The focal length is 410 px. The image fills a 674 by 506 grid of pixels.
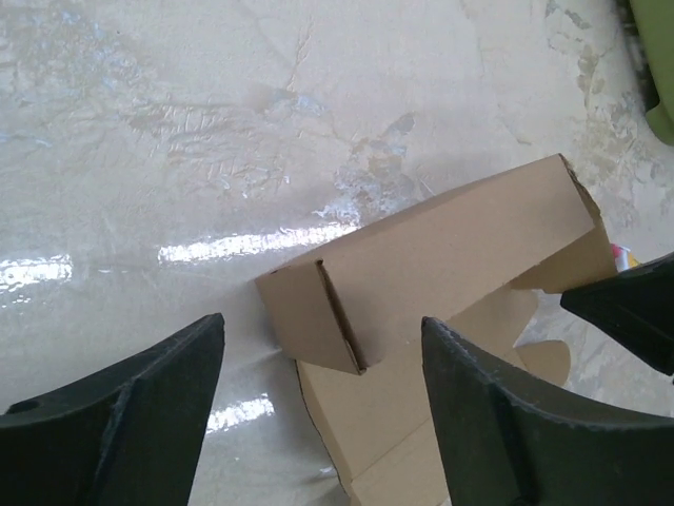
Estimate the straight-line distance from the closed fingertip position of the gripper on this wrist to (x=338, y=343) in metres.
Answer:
0.04

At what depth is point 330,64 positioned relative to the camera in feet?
0.97

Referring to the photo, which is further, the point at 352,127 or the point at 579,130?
the point at 579,130

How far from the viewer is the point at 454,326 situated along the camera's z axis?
1.034ft

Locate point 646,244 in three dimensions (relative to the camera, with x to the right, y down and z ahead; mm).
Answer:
(327, -13, 440)

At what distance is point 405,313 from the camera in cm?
18.5

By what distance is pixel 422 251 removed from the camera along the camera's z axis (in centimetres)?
19.5

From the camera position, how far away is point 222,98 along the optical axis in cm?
25.9

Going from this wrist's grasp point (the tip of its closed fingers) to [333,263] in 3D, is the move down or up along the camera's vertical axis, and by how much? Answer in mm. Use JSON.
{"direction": "up", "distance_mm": 22}

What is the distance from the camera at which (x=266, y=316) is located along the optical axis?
256 mm

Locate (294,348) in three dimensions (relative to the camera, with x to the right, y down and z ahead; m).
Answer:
(-0.028, 0.052, 0.233)

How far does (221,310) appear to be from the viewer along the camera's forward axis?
244 mm

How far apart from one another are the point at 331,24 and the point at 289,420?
0.28 metres

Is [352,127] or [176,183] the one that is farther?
[352,127]

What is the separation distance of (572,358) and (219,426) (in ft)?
1.02

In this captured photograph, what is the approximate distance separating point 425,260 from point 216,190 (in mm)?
136

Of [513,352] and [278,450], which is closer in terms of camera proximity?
[278,450]

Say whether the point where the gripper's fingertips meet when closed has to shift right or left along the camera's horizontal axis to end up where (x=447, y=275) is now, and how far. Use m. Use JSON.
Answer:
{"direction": "right", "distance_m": 0.058}

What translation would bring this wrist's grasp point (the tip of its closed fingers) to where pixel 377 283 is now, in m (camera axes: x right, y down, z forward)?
(0.023, -0.013, 0.032)

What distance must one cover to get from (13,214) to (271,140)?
0.15 m

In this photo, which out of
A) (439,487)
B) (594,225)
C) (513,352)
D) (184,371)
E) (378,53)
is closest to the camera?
(184,371)

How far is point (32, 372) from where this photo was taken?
20.2 cm

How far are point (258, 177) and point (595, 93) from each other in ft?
1.25

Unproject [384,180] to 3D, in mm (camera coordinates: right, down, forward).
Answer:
(30, -56, 304)

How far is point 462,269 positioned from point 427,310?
3.1 centimetres

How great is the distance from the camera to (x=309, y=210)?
0.28 m

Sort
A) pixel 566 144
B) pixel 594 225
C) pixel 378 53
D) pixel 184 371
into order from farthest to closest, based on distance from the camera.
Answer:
pixel 566 144 > pixel 378 53 > pixel 594 225 > pixel 184 371
